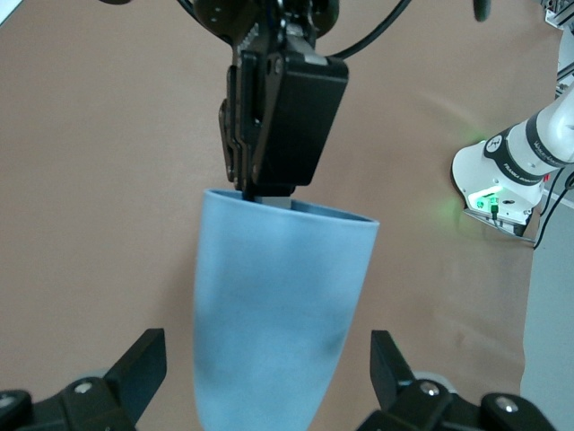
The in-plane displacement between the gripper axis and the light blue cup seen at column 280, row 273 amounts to 1 centimeter to the right and 4 centimeters up.
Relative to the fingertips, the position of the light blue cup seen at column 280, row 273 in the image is higher.
